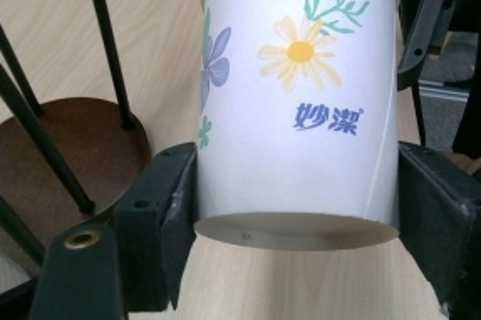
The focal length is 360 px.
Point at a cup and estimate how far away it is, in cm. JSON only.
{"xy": [297, 133], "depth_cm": 7.2}
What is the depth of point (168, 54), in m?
0.316
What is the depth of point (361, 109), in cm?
7.6
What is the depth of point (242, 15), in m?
0.081
